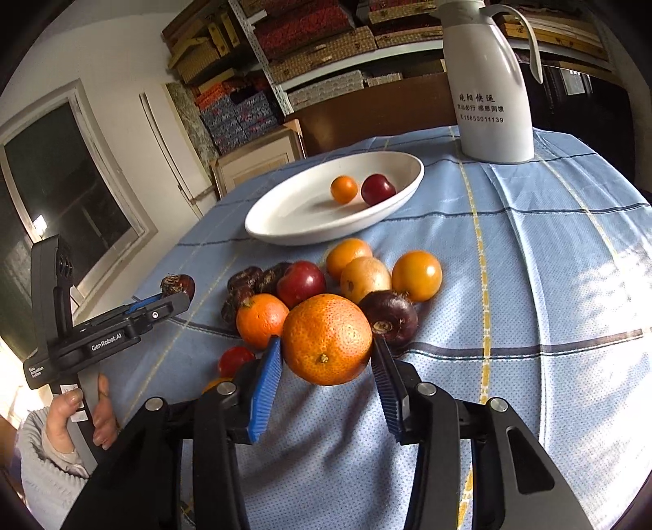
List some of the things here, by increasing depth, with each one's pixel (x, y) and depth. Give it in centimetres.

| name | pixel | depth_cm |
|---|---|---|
| red tomato | [232, 359] | 17.1 |
| white oval plate | [301, 209] | 37.2 |
| brown wooden chair | [425, 101] | 84.9 |
| blue patterned box | [258, 129] | 125.6 |

